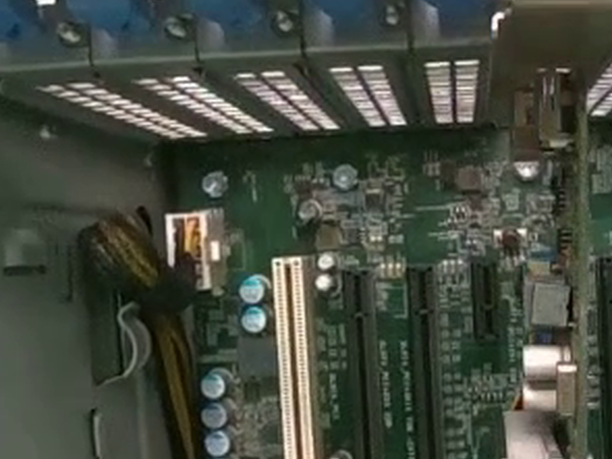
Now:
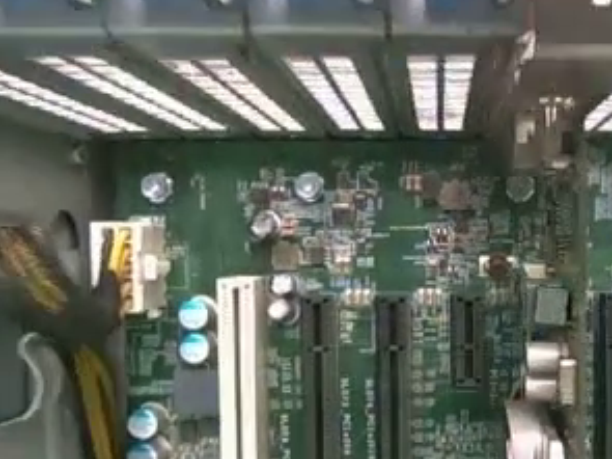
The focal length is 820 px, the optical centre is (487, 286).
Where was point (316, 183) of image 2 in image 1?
[350, 174]
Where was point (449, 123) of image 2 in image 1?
[461, 116]
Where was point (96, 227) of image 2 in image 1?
[169, 218]
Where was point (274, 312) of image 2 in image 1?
[320, 285]
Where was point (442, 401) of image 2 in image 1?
[467, 357]
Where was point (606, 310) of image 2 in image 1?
[606, 271]
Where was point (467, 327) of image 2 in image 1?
[486, 290]
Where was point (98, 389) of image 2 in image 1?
[176, 356]
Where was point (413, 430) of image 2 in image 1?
[444, 383]
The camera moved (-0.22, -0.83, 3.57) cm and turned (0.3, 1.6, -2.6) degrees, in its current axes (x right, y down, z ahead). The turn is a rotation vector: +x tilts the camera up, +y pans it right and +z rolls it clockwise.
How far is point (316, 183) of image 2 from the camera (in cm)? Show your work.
Match in image 1: (350, 174)
Lens distortion: small
Without the rotation = (350, 174) rotated by (-0.3, -1.6, 2.6) degrees = (332, 171)
Shift in x = 332 - 316 = 16 px
Pixels from centre = 332 - 487 = -155 px
Depth = (focal length * move right - pixels from centre * move ahead) / shift = (820 * (-0.22) - (-155) * 3.57) / 16 = (-180.4 - (-553.35)) / 16 = 372.95 / 16 = 23.3 cm
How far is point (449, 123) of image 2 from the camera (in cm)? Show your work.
Match in image 1: (461, 116)
Lens distortion: small
Without the rotation = (461, 116) rotated by (-0.3, -1.6, 2.6) degrees = (446, 119)
Shift in y = 119 - 123 = -4 px, too small to triangulate
Depth ≈ 20.6 cm
